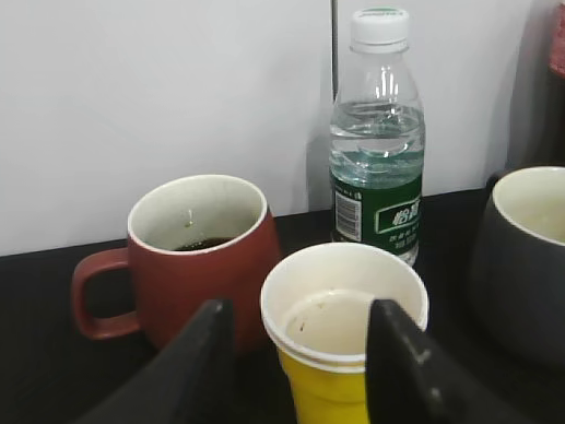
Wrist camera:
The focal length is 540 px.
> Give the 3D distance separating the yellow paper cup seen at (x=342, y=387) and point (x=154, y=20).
253 millimetres
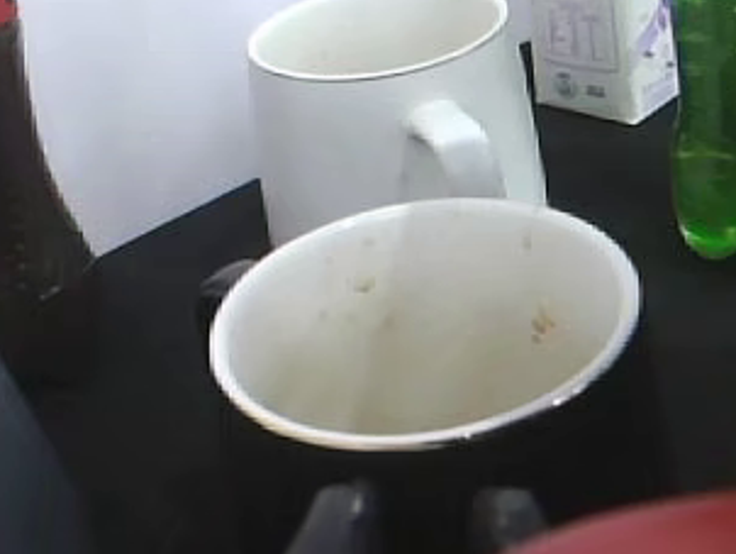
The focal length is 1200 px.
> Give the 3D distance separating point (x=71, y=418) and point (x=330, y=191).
98 millimetres
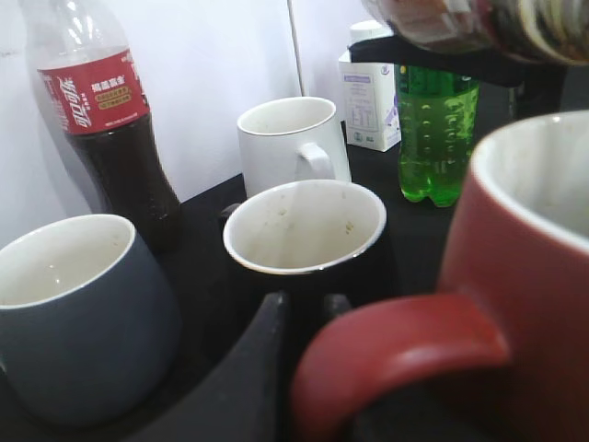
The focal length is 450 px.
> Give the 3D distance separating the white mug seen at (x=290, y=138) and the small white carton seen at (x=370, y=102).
159 millimetres
